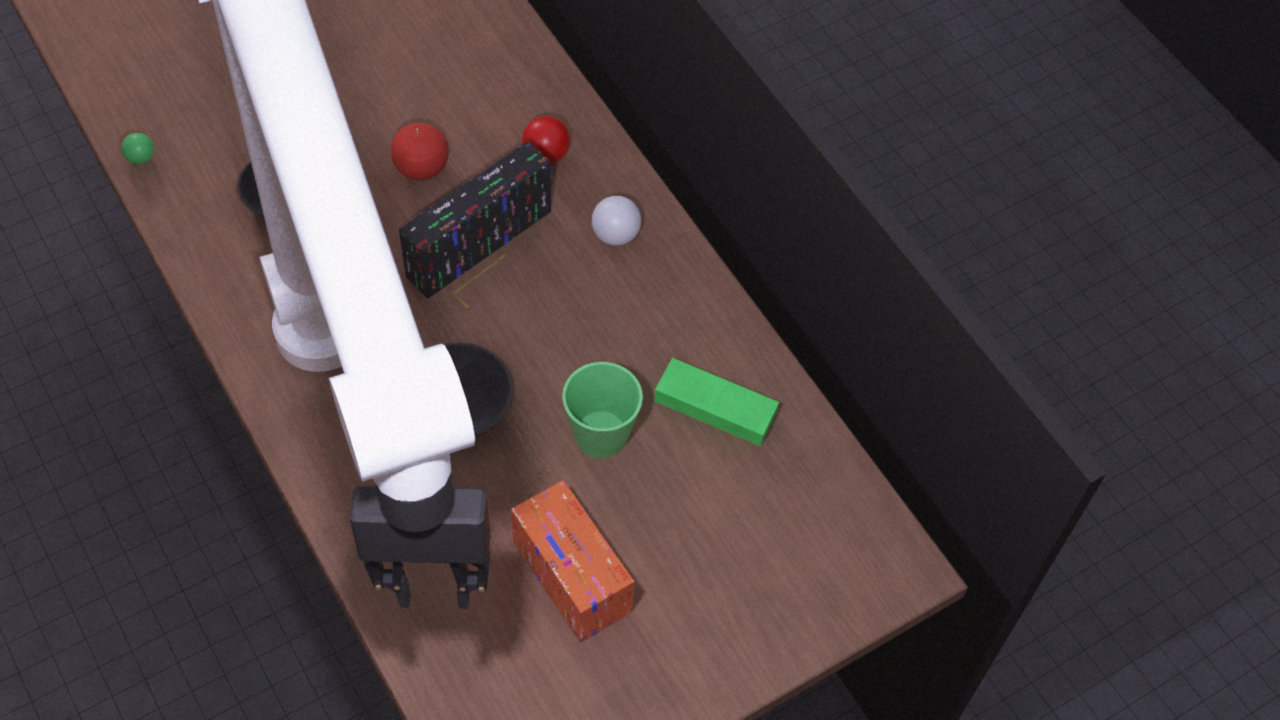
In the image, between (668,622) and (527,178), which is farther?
(527,178)

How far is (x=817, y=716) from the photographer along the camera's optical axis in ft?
8.22

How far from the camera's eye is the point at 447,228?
1.82 meters

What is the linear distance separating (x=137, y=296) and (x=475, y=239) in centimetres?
118.7

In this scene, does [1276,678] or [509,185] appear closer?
[509,185]

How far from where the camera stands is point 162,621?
8.347ft

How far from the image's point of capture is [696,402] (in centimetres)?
179.7

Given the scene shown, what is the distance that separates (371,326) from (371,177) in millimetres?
844

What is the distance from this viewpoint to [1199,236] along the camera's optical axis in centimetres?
299.4

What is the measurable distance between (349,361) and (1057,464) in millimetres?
800

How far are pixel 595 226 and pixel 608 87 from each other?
460mm

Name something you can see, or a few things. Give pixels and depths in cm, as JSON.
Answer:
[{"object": "cup", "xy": [602, 407], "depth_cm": 180.6}, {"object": "ball", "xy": [548, 137], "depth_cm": 194.2}]

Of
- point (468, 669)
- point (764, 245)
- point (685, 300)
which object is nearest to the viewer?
point (468, 669)

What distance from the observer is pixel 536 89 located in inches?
80.58

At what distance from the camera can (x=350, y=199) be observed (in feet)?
3.83

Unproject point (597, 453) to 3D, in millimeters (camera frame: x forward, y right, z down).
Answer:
(1773, -45, 99)

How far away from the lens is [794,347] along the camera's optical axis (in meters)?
2.12

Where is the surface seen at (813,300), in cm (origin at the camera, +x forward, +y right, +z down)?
(200.9, 20.9, -7.2)
